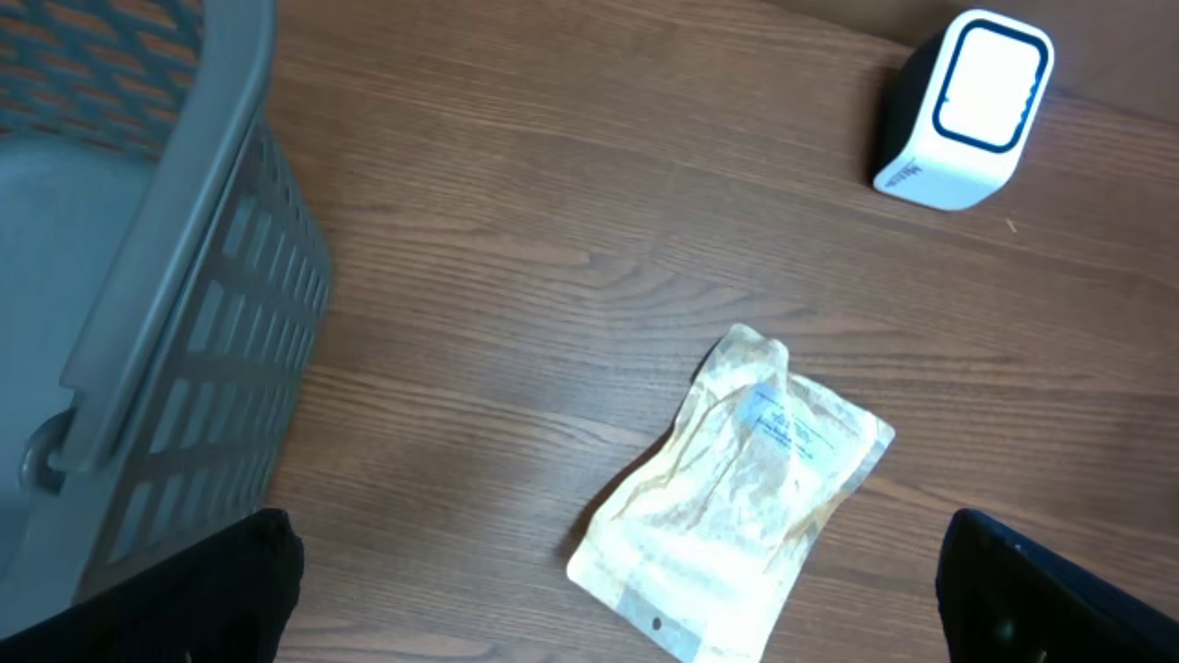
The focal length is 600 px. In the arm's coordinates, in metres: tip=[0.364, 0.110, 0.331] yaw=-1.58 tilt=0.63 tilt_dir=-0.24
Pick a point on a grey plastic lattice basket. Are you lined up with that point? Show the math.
Grey plastic lattice basket: at (166, 266)
Where the gripper would land, going straight down: (511, 454)
Gap right in the image ≈ -0.104 m
Gap up in the image ≈ 0.061 m
Image right, in the arm's axes = (cos(yaw), sin(yaw)) = (cos(-1.58), sin(-1.58)) = (-0.009, -1.000)
Image up, in the arm's axes = (-sin(yaw), cos(yaw)) = (1.000, -0.009)
Move = gap right · image right + gap up · image up = -0.104 · (-0.009, -1.000) + 0.061 · (1.000, -0.009) = (0.062, 0.103) m
Goal = tip + move = (0.364, 0.110) + (0.062, 0.103) = (0.426, 0.213) m
Length of the move = √(0.062² + 0.103²) = 0.120 m
Lined up (within 0.02 m)? 0.120 ≥ 0.02, so no
